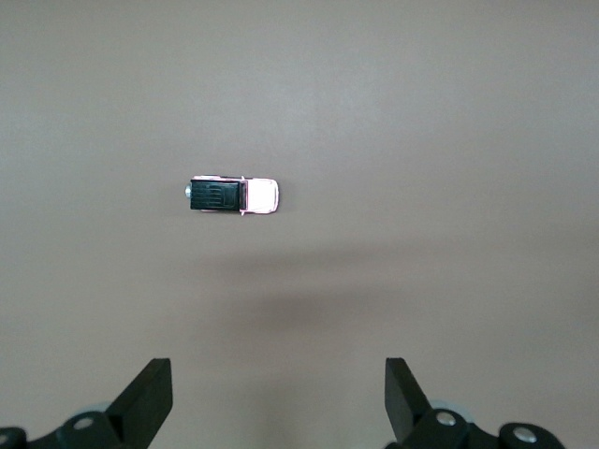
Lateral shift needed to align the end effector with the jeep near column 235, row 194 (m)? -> Probably 0.084 m to the left.
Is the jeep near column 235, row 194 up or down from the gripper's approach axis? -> It's up in the gripper's frame.
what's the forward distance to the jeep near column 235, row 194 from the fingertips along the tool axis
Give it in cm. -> 35.2 cm forward.
